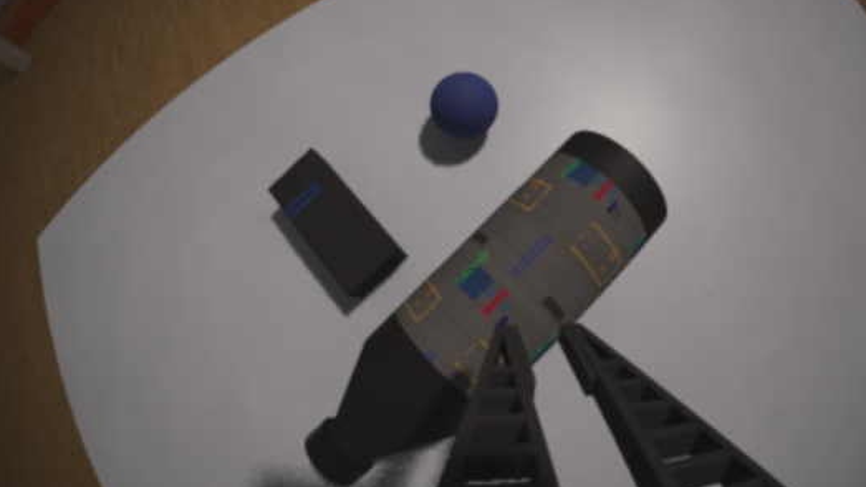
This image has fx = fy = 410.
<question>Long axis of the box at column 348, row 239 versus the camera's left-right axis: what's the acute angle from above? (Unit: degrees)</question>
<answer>49 deg</answer>
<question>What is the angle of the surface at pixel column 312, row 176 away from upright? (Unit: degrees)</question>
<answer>90 deg</answer>
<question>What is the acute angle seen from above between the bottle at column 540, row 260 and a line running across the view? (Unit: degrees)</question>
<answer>44 deg</answer>
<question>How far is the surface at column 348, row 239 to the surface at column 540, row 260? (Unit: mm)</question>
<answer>89 millimetres</answer>
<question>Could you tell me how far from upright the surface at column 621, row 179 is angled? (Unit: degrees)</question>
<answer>87 deg</answer>
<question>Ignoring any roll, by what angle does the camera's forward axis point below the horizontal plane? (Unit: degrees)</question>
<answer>78 deg</answer>
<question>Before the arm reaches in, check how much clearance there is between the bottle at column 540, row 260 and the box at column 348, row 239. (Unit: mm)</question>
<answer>19 millimetres</answer>
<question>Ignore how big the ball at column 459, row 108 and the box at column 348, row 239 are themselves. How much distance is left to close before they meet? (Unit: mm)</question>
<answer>52 millimetres</answer>
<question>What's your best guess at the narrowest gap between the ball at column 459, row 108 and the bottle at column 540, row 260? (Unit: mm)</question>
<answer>34 millimetres</answer>
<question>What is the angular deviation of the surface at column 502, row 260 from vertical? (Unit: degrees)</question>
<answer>69 deg</answer>
